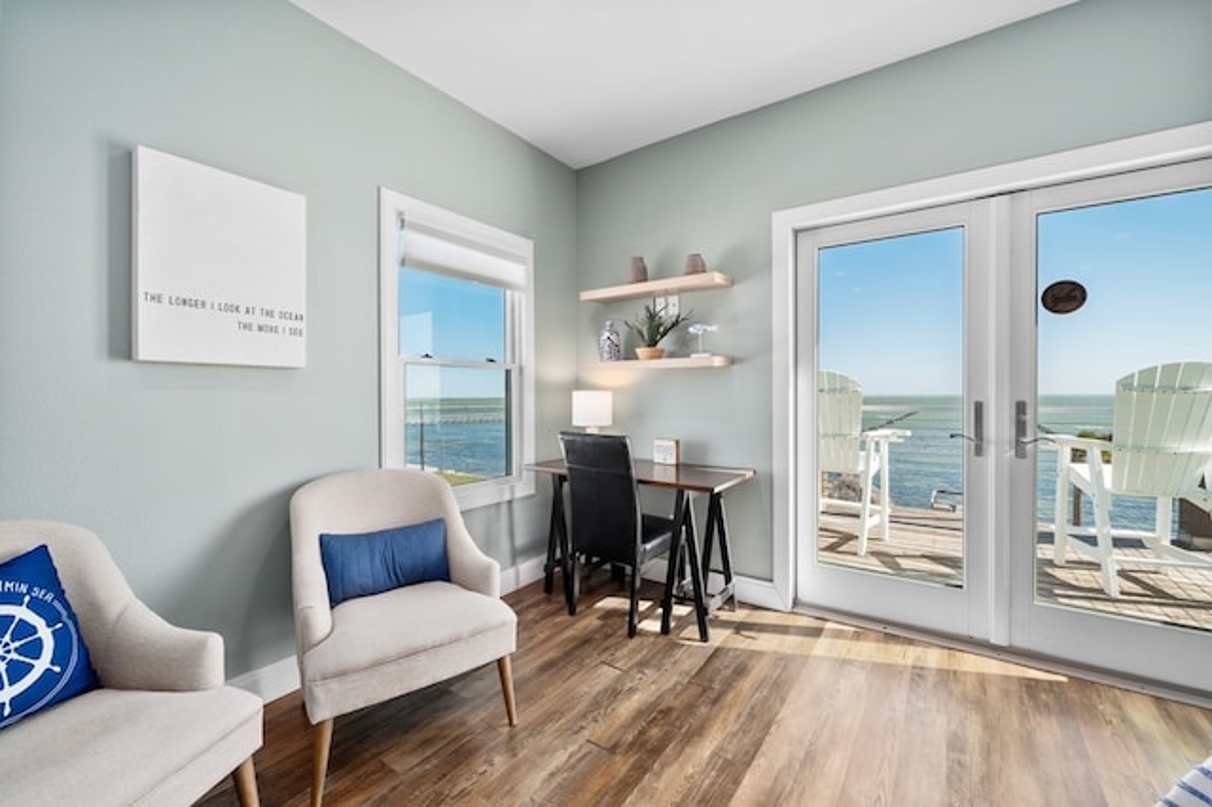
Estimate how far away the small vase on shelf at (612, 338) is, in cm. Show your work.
Endpoints: (610, 319), (610, 361)
Physical size ~ 27.0 cm
Size in the image = 361 - 319 = 42 px
Focal length ~ 510 px
Distance = focal length * physical size / size in the image = 510 * 27.0 / 42 = 327.9 cm
